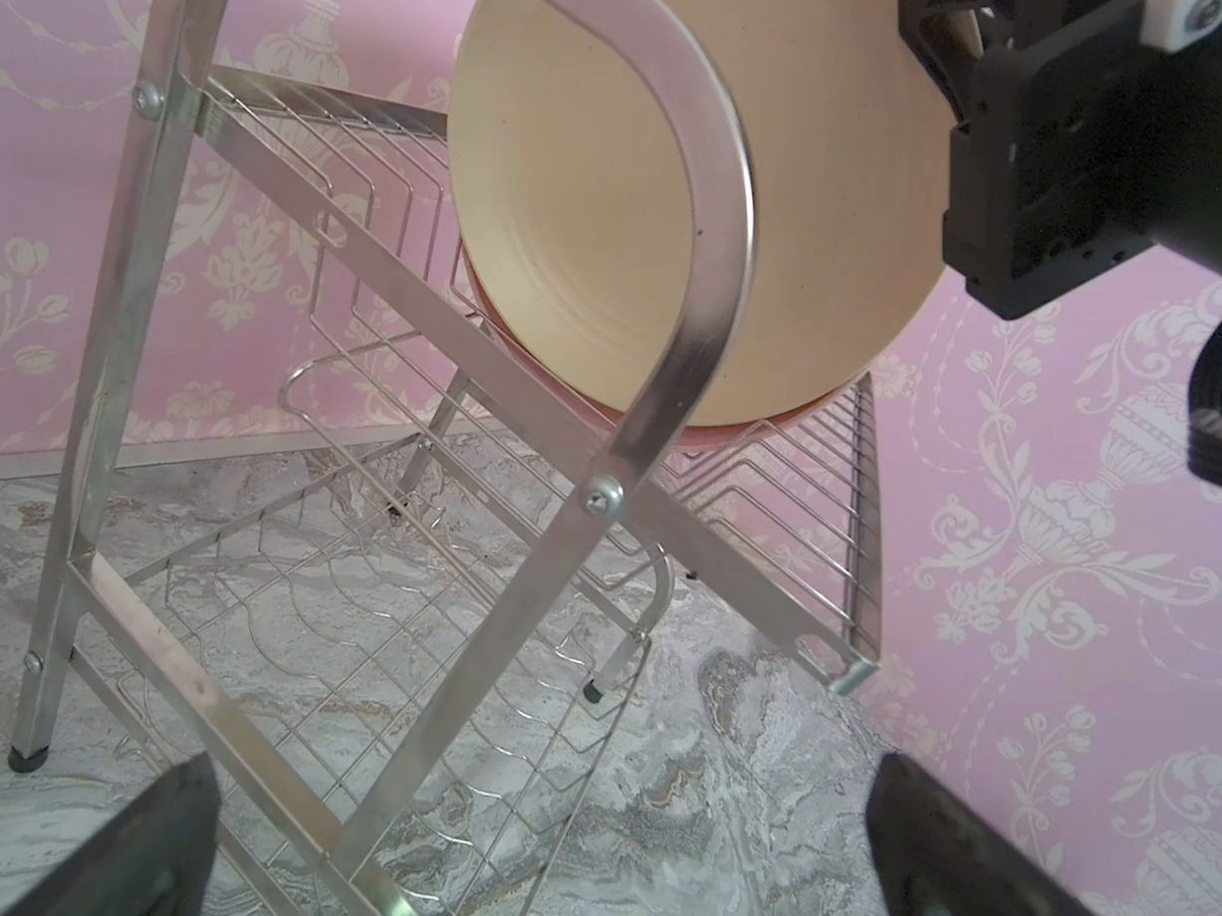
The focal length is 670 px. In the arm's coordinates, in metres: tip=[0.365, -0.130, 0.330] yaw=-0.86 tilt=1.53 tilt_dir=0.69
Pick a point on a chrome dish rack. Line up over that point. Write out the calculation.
Chrome dish rack: pixel (215, 133)
Where the gripper would land: below the image
Gap right in the image: about -0.112 m
Gap up in the image: about 0.147 m
Image right, in the arm's axes = (cos(yaw), sin(yaw)) = (cos(-0.86), sin(-0.86)) = (0.652, -0.758)
Image up, in the arm's axes = (-sin(yaw), cos(yaw)) = (0.758, 0.652)
Move = gap right * image right + gap up * image up = -0.112 * (0.652, -0.758) + 0.147 * (0.758, 0.652) = (0.038, 0.181) m
Goal = tip + move = (0.365, -0.130) + (0.038, 0.181) = (0.403, 0.051) m
Length of the move = sqrt(0.038^2 + 0.181^2) = 0.185 m
Lined up before moving (within 0.02 m)? 0.185 >= 0.02, so no
